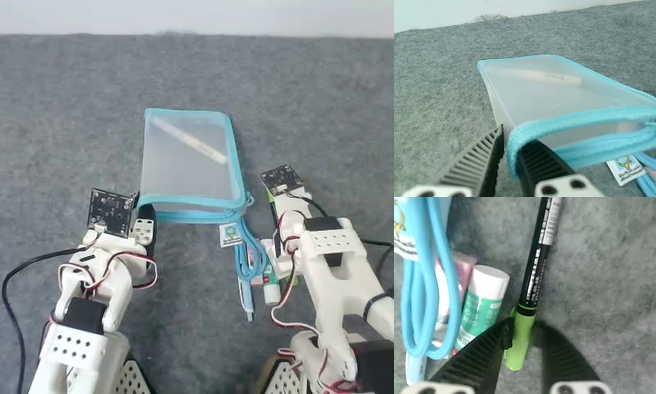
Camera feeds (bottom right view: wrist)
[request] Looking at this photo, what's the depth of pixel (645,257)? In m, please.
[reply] ~0.109 metres
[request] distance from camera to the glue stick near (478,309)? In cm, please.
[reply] ~10.3 centimetres
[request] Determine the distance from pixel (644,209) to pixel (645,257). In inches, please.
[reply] ~1.0 inches
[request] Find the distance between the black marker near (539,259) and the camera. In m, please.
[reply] ~0.103 metres
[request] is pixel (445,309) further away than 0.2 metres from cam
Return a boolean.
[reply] false
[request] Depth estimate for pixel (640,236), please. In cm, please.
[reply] ~10.6 centimetres
